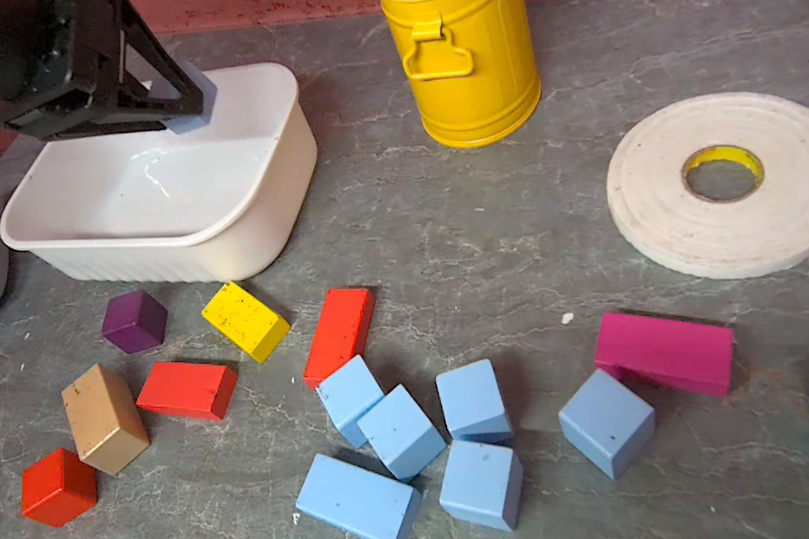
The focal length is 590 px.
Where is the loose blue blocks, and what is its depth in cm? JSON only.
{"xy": [401, 436], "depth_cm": 29.1}
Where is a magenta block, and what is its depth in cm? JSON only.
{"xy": [662, 354], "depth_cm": 28.5}
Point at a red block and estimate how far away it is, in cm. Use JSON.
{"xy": [338, 331], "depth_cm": 35.7}
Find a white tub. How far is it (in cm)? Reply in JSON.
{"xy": [171, 259], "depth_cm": 39.9}
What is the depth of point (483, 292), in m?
0.356
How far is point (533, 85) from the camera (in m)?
0.413
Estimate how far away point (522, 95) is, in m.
0.404
